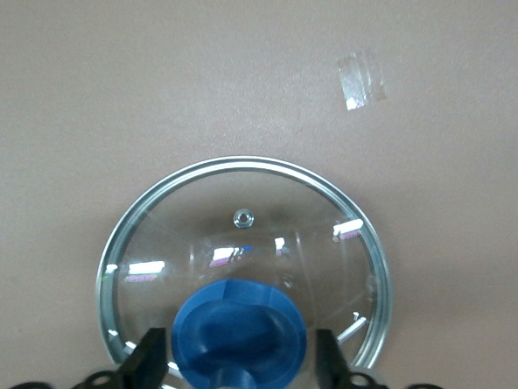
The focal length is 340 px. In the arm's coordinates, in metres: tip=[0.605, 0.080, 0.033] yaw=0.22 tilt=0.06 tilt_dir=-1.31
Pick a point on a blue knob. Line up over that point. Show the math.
Blue knob: pixel (240, 337)
Where the gripper would land: (241, 342)
Gap right in the image ≈ 0.000 m
Gap up in the image ≈ 0.003 m
Image right, in the arm's axes = (cos(yaw), sin(yaw)) = (cos(0.22), sin(0.22)) = (0.976, 0.218)
Image up, in the arm's axes = (-sin(yaw), cos(yaw)) = (-0.218, 0.976)
Move = gap right * image right + gap up * image up = 0.000 * (0.976, 0.218) + 0.003 * (-0.218, 0.976) = (-0.001, 0.003) m
Goal = tip + move = (0.605, 0.080) + (-0.001, 0.003) = (0.604, 0.083) m
Length of the move = sqrt((-0.001)^2 + 0.003^2) = 0.003 m
Already lined up (within 0.02 m)? 0.003 < 0.02, so yes
